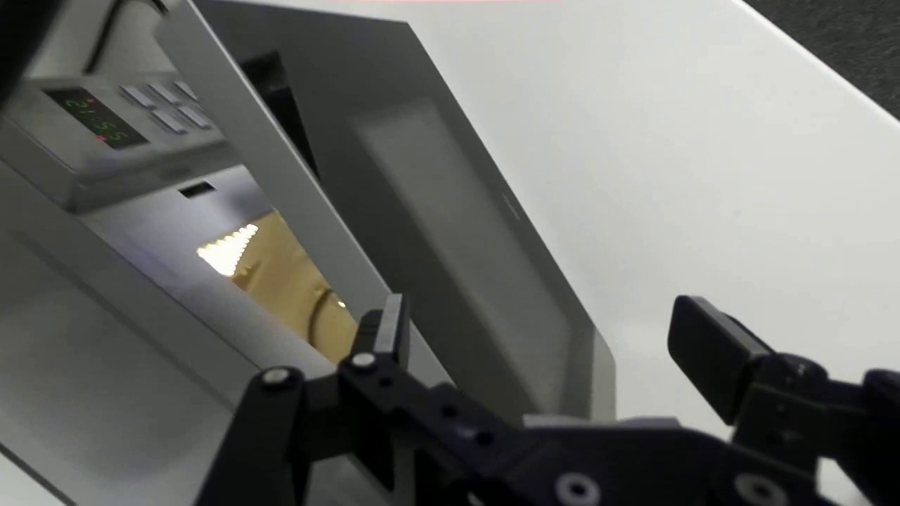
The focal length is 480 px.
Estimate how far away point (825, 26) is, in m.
1.083
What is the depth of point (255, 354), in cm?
26.5
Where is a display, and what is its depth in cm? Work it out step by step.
Position in the image: (76, 100)
Edge pixels: (61, 89), (131, 146)
Size in the image = sqrt((131 - 61)^2 + (146 - 89)^2) = 90 px
Actual size: about 5.3 cm
Depth = focal length * actual size / size in the image = 480 * 5.3 / 90 = 28.3 cm
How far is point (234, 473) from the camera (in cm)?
8.1
